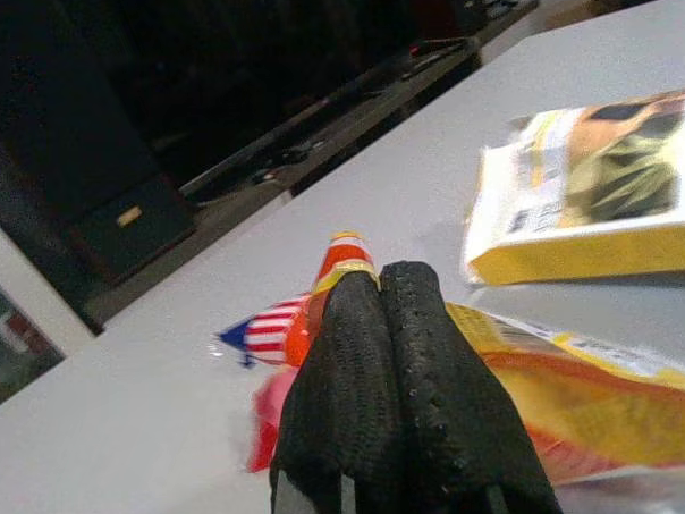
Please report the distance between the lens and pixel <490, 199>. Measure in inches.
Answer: 11.8 inches.
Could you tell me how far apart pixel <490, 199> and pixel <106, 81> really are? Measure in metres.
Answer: 0.882 metres.
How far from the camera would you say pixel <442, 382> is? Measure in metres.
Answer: 0.063 metres.
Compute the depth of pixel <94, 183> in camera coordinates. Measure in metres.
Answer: 0.899 metres.
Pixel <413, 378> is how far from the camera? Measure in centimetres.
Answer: 6.3 centimetres.
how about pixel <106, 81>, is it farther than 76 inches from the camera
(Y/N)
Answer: N.
